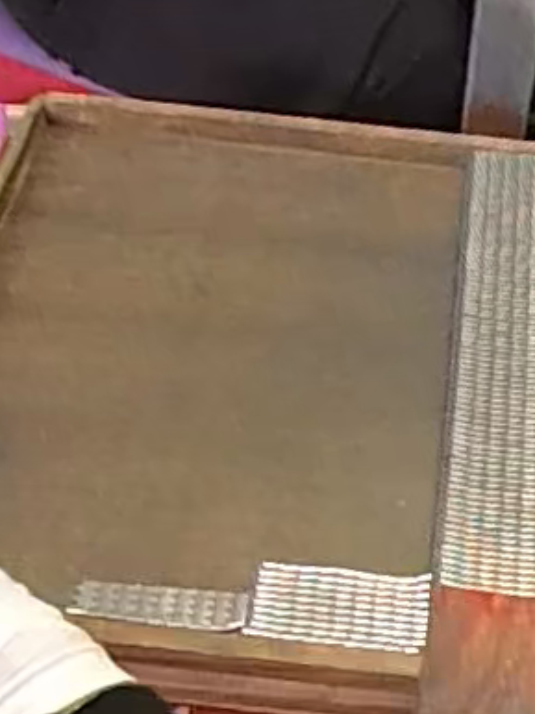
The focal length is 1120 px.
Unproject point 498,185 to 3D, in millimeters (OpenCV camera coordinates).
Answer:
(152, -111, 736)

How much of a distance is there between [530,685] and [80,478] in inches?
12.16

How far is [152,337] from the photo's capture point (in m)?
0.684

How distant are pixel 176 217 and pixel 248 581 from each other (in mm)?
284

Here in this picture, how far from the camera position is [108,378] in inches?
26.08

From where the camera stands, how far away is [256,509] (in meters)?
0.596

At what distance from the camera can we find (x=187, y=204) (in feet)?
2.493

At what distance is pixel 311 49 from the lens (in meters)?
0.966

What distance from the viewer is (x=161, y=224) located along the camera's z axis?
29.59 inches

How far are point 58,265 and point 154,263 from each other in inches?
2.30

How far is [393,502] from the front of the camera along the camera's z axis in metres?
0.596

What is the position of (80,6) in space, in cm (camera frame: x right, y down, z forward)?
(-16.0, -30.4, 105.0)

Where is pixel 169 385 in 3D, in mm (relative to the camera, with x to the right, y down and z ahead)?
(-56, 18, 656)

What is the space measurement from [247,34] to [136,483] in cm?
51.9

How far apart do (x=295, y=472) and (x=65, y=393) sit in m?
0.143

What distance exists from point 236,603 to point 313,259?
0.824 feet

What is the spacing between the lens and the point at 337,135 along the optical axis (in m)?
0.779

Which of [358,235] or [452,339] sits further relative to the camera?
[358,235]

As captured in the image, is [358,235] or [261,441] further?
[358,235]

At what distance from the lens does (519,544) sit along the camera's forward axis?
562mm
